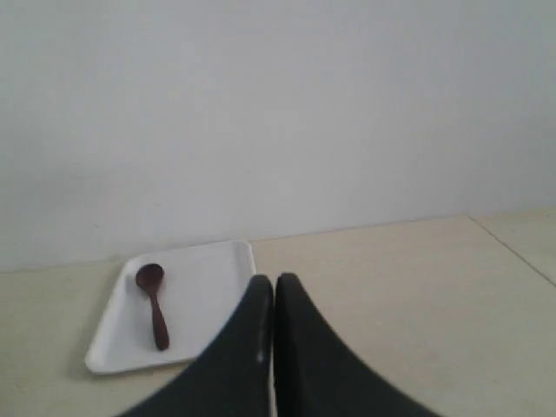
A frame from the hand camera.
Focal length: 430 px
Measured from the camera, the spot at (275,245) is 702 millimetres away.
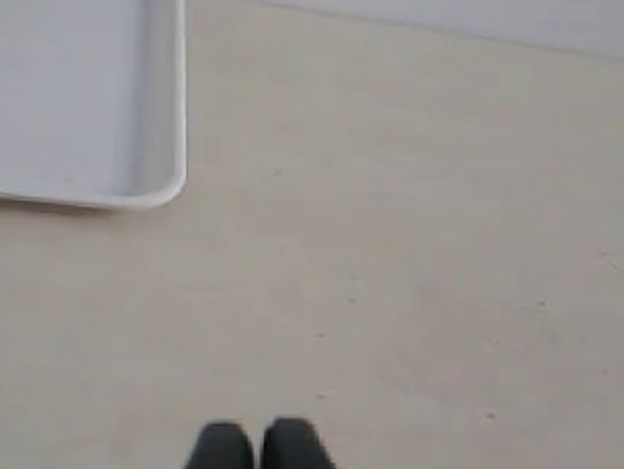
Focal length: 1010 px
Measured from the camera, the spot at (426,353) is 420 millimetres away.
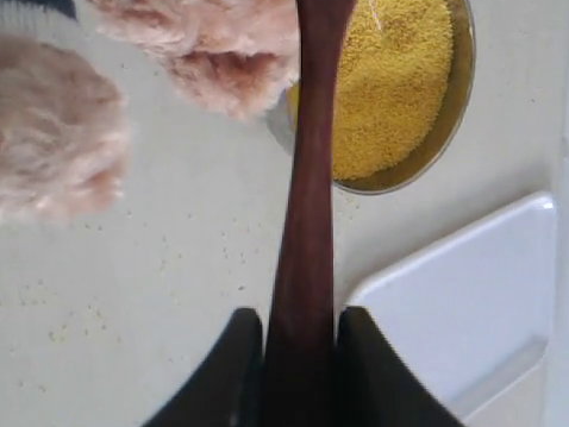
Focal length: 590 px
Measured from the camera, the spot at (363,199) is 419 millimetres away.
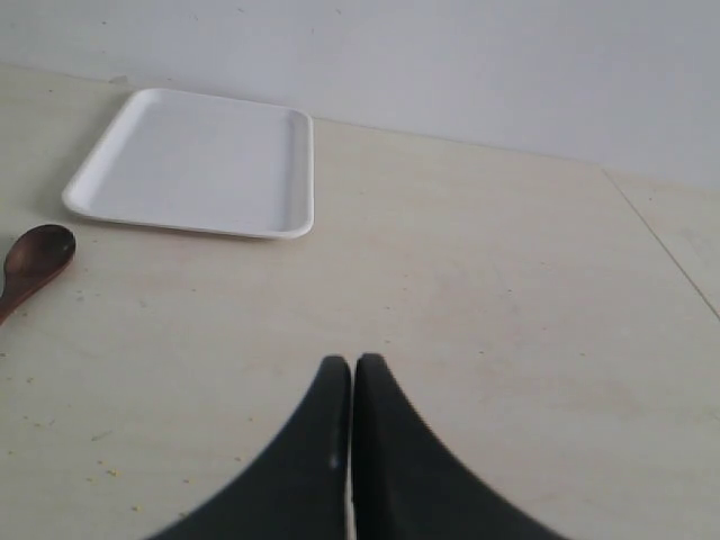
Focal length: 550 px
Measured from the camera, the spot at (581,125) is 673 millimetres away.
